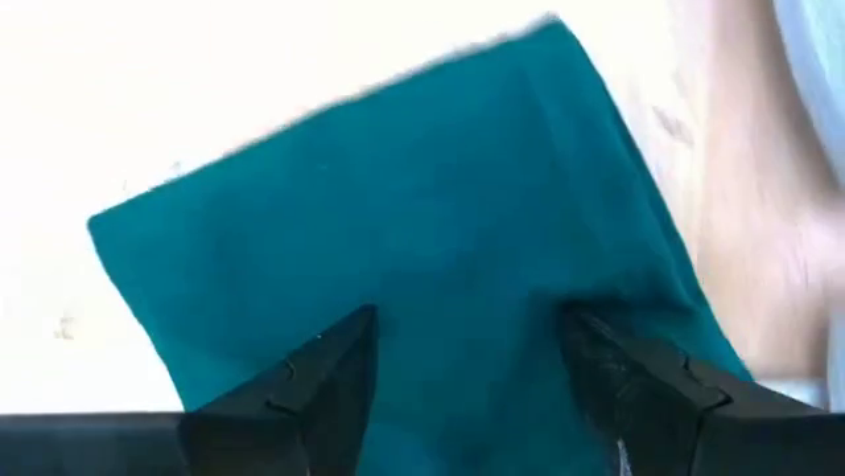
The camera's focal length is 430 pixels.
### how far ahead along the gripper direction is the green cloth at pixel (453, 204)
1.6 cm

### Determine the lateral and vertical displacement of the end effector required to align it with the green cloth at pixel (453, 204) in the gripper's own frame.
0.3 cm left, then 2.5 cm up

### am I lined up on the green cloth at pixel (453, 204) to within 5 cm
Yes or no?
yes

